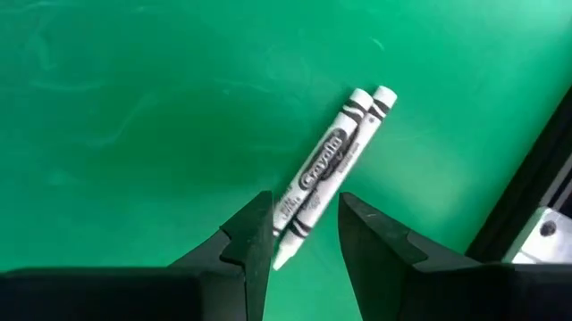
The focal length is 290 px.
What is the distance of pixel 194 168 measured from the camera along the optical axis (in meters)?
0.114

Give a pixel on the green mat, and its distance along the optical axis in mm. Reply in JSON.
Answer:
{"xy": [134, 134], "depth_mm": 104}

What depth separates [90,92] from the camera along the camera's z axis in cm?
9.7

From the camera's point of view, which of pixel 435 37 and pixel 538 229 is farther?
pixel 538 229

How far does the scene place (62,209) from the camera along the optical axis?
10.5 cm

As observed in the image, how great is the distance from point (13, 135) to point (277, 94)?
0.295ft

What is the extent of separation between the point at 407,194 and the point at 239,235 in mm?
108

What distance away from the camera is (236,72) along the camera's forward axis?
0.355 ft

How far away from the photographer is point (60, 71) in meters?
0.092

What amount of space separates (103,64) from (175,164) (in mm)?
41

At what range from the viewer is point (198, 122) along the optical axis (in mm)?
109

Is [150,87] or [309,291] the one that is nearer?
[150,87]

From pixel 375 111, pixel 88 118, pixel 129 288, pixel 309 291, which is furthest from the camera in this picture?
pixel 309 291

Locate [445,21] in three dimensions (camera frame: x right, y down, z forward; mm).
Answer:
(71, -60, 127)

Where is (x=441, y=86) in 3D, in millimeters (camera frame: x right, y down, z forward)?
(74, -34, 136)

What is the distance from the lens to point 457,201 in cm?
16.1

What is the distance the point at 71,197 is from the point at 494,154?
201mm

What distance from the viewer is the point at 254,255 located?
0.065 m
